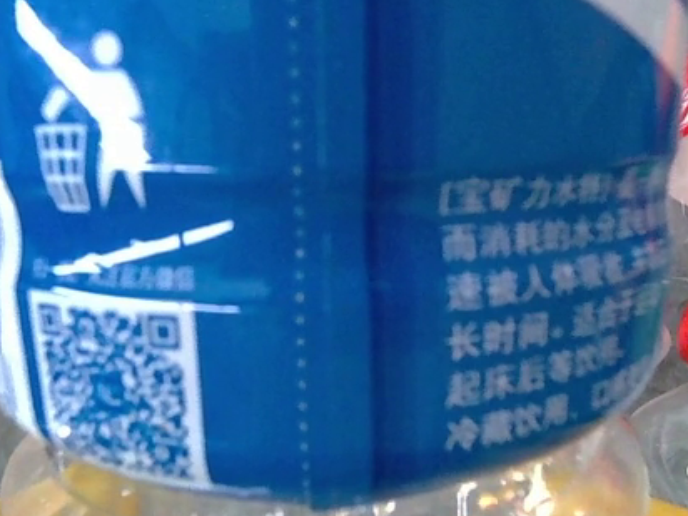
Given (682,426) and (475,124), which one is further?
(682,426)

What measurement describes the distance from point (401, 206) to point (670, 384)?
0.815 feet

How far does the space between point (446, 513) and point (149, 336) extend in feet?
0.104

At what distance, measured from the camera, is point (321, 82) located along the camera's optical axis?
5.0cm

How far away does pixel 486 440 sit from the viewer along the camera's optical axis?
0.058 m

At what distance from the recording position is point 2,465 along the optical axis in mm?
435

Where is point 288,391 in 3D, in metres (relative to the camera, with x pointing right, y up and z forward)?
(-0.005, -0.011, 0.053)

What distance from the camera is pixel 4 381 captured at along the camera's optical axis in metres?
0.061

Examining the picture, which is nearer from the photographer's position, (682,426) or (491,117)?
(491,117)

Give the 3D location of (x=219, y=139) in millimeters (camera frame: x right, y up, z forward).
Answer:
(-10, 9, 50)

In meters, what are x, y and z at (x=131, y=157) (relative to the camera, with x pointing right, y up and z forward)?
(-0.017, 0.008, 0.052)

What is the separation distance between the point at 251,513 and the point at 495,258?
31mm

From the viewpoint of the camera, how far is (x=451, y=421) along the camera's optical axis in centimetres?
5.6

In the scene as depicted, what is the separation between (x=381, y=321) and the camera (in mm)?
54

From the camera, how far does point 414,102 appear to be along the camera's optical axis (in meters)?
0.051

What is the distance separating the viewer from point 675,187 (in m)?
0.256

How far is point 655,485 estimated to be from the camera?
19.9 centimetres

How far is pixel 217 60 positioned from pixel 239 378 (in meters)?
0.025

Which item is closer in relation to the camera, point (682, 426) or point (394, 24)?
point (394, 24)
